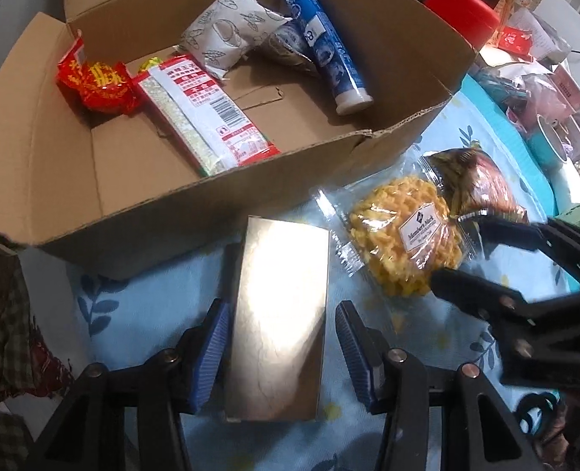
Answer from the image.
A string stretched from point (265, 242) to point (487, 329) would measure 0.20 metres.
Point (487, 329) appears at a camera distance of 0.16 metres.
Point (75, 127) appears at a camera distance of 0.13 metres.
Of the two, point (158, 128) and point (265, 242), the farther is point (158, 128).
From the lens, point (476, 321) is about 0.16 metres away.
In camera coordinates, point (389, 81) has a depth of 0.17 metres.
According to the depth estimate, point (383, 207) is 0.15 metres from the camera.
